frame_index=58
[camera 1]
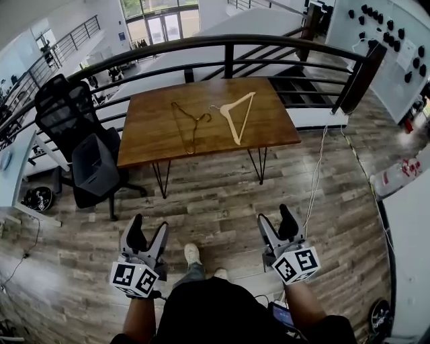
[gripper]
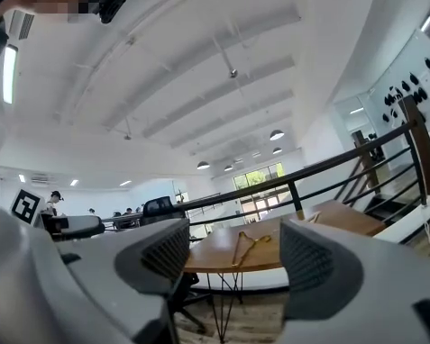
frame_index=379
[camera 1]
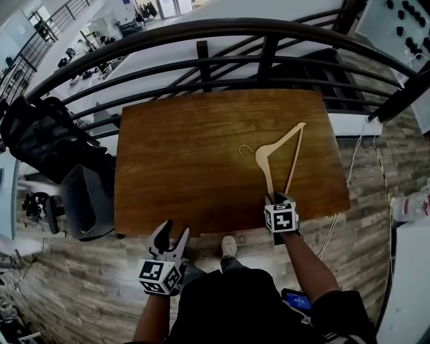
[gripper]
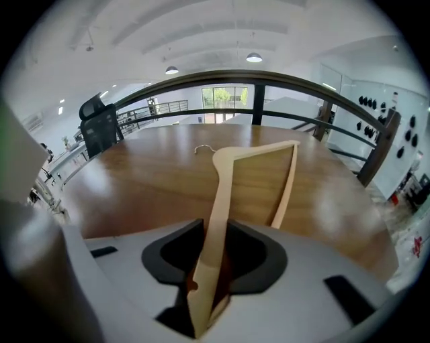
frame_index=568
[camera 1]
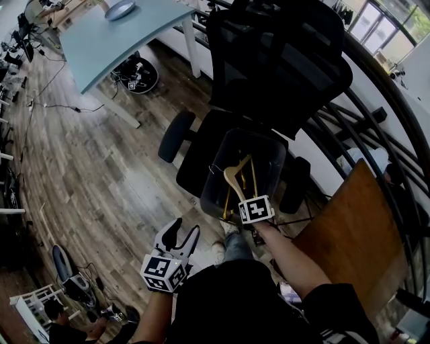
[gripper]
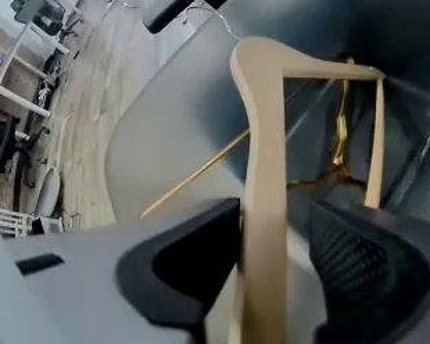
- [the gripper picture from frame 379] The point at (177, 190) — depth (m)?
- 0.15 m or so.
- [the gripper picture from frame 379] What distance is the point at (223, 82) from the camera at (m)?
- Roughly 0.47 m.
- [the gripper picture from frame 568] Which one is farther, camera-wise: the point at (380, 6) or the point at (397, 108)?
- It's the point at (397, 108).
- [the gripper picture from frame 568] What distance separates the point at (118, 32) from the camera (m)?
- It's roughly 1.84 m from the lens.
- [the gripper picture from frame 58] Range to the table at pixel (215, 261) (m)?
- Depth: 0.60 m.
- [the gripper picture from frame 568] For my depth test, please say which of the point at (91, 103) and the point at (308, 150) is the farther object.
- The point at (91, 103), by depth.
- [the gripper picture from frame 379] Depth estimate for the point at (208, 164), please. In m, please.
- The depth is 0.20 m.
